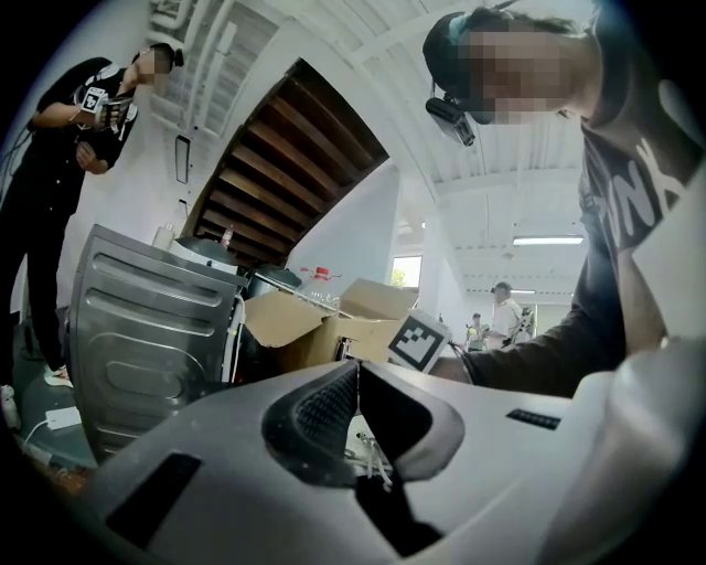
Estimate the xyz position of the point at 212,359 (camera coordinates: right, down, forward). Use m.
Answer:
(-0.448, 0.245, 0.400)

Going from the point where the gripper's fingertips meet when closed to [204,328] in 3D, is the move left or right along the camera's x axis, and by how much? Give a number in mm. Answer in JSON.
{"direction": "left", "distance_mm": 461}

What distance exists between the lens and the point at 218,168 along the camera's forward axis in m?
1.158

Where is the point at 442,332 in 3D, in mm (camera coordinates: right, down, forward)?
(107, 63, 184)

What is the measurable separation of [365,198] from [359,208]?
141 millimetres

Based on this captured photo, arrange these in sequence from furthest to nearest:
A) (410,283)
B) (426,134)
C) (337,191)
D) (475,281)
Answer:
(475,281), (410,283), (337,191), (426,134)

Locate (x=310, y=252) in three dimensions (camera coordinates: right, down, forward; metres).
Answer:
(-0.570, -0.380, 2.082)

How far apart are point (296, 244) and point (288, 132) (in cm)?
137.0

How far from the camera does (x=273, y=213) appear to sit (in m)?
1.874

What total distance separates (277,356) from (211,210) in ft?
6.200

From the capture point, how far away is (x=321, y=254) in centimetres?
192.6

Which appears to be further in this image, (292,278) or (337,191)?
(337,191)

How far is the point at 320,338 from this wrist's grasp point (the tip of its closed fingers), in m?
0.559

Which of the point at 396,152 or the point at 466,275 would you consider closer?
the point at 396,152

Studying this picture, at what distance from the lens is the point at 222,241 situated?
112.9 cm

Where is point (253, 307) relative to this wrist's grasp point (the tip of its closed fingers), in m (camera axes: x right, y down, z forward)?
(-0.469, 0.064, 0.572)

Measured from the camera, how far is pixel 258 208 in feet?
5.741

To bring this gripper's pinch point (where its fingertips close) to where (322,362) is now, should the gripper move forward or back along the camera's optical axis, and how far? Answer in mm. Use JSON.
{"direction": "forward", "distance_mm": 508}

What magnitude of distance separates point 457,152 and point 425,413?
7.244ft

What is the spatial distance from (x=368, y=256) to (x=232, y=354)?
1262mm

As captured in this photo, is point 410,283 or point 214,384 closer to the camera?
point 214,384

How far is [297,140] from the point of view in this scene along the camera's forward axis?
1.273m

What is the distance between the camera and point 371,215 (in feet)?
5.329

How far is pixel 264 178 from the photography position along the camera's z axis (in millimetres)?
1441

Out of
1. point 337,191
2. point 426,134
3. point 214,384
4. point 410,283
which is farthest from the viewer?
point 410,283

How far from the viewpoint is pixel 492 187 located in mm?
1428

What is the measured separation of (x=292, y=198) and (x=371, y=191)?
919 mm
